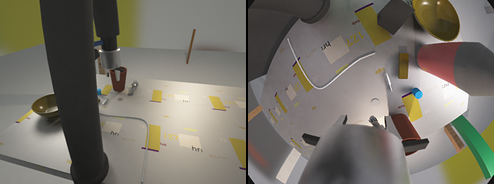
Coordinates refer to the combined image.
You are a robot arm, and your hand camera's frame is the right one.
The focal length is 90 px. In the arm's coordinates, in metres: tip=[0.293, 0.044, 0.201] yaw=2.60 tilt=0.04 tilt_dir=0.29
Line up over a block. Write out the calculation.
Block: pixel (403, 65)
Spot straight below the gripper: (371, 85)
Gap right in the image ≈ 0.070 m
Gap up in the image ≈ 0.051 m
Image right, in the arm's axes = (cos(yaw), sin(yaw)) = (cos(2.60), sin(2.60)) = (-0.857, 0.516)
Image up, in the arm's axes = (-sin(yaw), cos(yaw)) = (-0.516, -0.857)
Move = gap right · image right + gap up · image up = 0.070 · (-0.857, 0.516) + 0.051 · (-0.516, -0.857) = (-0.086, -0.008) m
Goal = tip + move = (0.293, 0.044) + (-0.086, -0.008) = (0.207, 0.036) m
Length of the move = √((-0.086)² + (-0.008)²) = 0.086 m
Lined up already (within 0.02 m)? 0.086 ≥ 0.02, so no
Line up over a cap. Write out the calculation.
Cap: pixel (417, 93)
Spot straight below the gripper: (371, 85)
Gap right in the image ≈ 0.106 m
Gap up in the image ≈ -0.006 m
Image right, in the arm's axes = (cos(yaw), sin(yaw)) = (cos(2.60), sin(2.60)) = (-0.857, 0.516)
Image up, in the arm's axes = (-sin(yaw), cos(yaw)) = (-0.516, -0.857)
Move = gap right · image right + gap up · image up = 0.106 · (-0.857, 0.516) + (-0.006) · (-0.516, -0.857) = (-0.088, 0.060) m
Goal = tip + move = (0.293, 0.044) + (-0.088, 0.060) = (0.205, 0.104) m
Length of the move = √((-0.088)² + 0.060²) = 0.107 m
Lined up already (within 0.02 m)? 0.107 ≥ 0.02, so no
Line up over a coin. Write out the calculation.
Coin: pixel (375, 102)
Spot straight below the gripper: (371, 85)
Gap right in the image ≈ 0.011 m
Gap up in the image ≈ -0.045 m
Image right, in the arm's axes = (cos(yaw), sin(yaw)) = (cos(2.60), sin(2.60)) = (-0.857, 0.516)
Image up, in the arm's axes = (-sin(yaw), cos(yaw)) = (-0.516, -0.857)
Move = gap right · image right + gap up · image up = 0.011 · (-0.857, 0.516) + (-0.045) · (-0.516, -0.857) = (0.014, 0.044) m
Goal = tip + move = (0.293, 0.044) + (0.014, 0.044) = (0.307, 0.088) m
Length of the move = √(0.014² + 0.044²) = 0.046 m
Lined up already (within 0.02 m)? 0.046 ≥ 0.02, so no
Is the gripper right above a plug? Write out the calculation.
Plug: pixel (388, 80)
Spot straight below the gripper: (371, 85)
Gap right in the image ≈ 0.038 m
Gap up in the image ≈ 0.016 m
Image right, in the arm's axes = (cos(yaw), sin(yaw)) = (cos(2.60), sin(2.60)) = (-0.857, 0.516)
Image up, in the arm's axes = (-sin(yaw), cos(yaw)) = (-0.516, -0.857)
Move = gap right · image right + gap up · image up = 0.038 · (-0.857, 0.516) + 0.016 · (-0.516, -0.857) = (-0.041, 0.006) m
Goal = tip + move = (0.293, 0.044) + (-0.041, 0.006) = (0.252, 0.050) m
Length of the move = √((-0.041)² + 0.006²) = 0.041 m
Lined up (within 0.02 m)? 0.041 ≥ 0.02, so no
